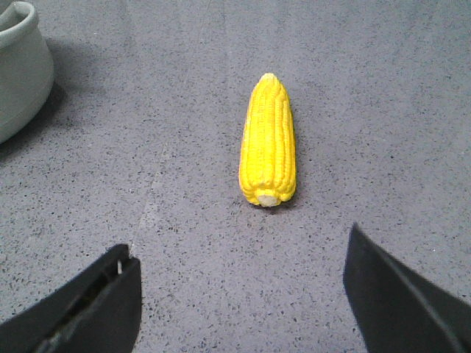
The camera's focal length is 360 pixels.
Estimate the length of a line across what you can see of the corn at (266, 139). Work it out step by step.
True size ≈ 4.9 cm
Edges: (242, 139), (294, 139)
Size in pixels = 294 − 242 = 52 px
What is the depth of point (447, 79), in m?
0.464
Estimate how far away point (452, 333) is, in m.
0.064
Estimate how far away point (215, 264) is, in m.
0.298
